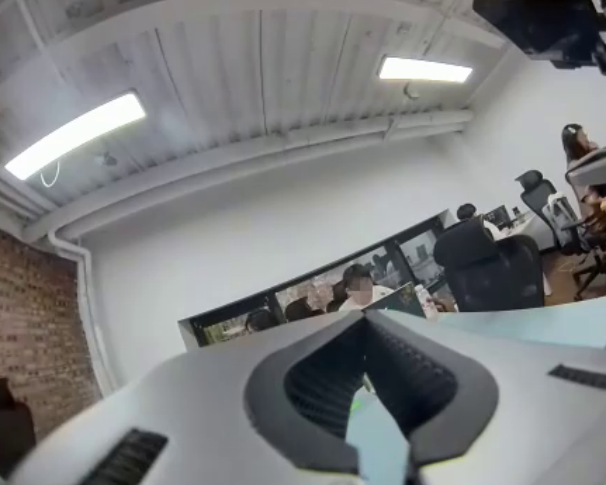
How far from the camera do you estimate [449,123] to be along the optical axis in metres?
2.081

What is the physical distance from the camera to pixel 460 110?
76.96 inches

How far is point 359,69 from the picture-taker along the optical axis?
1587mm

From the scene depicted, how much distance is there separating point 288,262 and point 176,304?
3.891ft

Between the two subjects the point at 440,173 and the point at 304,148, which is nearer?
the point at 304,148

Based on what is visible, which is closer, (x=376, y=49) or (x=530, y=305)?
(x=530, y=305)

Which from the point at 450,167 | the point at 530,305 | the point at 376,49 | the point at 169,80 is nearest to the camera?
the point at 530,305

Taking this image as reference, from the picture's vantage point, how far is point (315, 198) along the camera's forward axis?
2357 millimetres

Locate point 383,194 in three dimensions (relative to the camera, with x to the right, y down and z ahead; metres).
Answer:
(0.980, -0.581, 2.425)

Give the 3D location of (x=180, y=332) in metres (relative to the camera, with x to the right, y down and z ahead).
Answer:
(-1.174, 0.871, 1.927)

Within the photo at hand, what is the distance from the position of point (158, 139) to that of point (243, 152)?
888mm

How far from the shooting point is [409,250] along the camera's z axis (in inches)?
97.44

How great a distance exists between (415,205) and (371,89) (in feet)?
5.051

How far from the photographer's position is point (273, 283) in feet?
7.048

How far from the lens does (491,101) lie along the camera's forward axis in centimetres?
163.8

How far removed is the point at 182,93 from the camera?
1369 mm

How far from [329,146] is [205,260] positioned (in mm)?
1681

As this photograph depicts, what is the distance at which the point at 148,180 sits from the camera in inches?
61.97

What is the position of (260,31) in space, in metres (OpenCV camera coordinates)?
(-0.379, -1.454, 1.076)

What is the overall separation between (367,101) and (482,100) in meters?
1.623

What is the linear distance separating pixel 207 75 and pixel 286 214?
1495 millimetres

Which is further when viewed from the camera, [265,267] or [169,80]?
[265,267]

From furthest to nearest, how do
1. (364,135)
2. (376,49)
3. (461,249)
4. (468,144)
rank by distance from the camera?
(468,144), (364,135), (376,49), (461,249)
